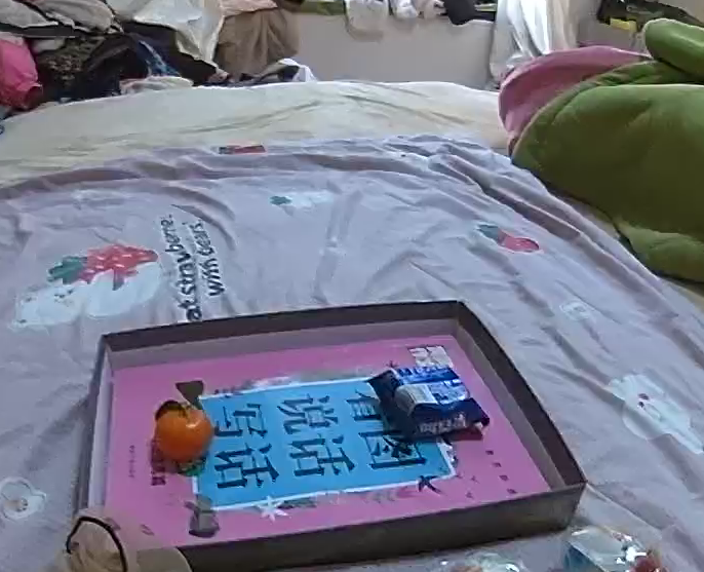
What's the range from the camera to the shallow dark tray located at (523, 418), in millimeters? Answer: Depth: 434 mm.
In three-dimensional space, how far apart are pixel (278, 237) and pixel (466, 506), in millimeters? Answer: It comes to 431 mm.
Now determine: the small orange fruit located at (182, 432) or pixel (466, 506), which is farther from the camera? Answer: The small orange fruit located at (182, 432) is the more distant one.
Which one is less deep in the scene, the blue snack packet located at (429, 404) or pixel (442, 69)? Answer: Pretty sure it's the blue snack packet located at (429, 404).
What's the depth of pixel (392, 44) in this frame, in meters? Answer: 2.862 m or so.
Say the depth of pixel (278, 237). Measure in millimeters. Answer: It's roughly 701 mm from the lens.
